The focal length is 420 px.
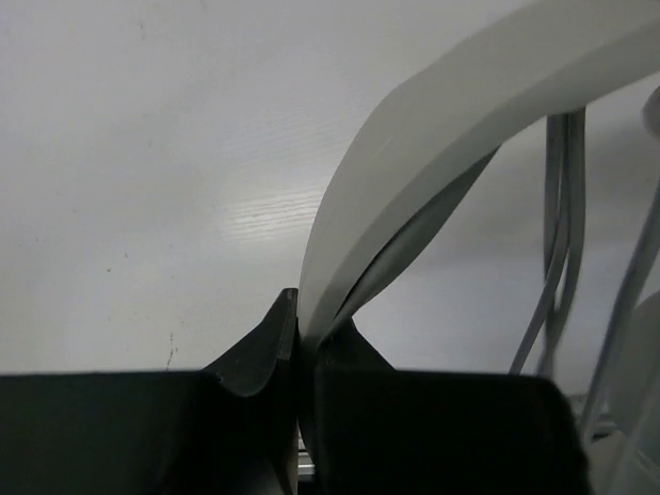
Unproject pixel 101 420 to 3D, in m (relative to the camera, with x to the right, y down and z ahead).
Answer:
(-0.018, 0.013, 0.032)

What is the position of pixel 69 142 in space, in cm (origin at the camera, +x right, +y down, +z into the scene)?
(-25.5, -10.3, 41.0)

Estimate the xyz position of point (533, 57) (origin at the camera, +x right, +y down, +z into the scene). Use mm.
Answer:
(37, -35, 76)

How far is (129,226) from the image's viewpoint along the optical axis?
15.87 inches

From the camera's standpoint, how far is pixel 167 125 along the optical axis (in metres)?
0.384

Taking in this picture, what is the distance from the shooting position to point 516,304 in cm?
32.8

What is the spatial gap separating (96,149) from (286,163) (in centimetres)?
19.4

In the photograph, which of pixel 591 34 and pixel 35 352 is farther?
pixel 35 352

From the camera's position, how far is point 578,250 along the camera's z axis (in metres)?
0.311

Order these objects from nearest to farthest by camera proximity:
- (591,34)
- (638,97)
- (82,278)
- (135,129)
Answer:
(591,34) → (638,97) → (135,129) → (82,278)

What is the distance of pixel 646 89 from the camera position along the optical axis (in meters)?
0.296

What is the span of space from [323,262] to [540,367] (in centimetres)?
30.0

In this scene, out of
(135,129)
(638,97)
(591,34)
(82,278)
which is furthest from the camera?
(82,278)

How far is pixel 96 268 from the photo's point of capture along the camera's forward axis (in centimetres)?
41.6

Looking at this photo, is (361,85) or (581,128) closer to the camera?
(581,128)

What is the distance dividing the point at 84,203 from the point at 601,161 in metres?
0.456

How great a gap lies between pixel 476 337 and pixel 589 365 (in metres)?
0.086

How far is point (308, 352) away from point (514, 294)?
273 mm

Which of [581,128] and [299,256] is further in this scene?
[299,256]

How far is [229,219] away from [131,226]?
0.104 metres

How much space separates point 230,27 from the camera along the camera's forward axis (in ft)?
1.186

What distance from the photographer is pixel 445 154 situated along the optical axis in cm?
7.7

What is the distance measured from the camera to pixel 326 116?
13.77 inches
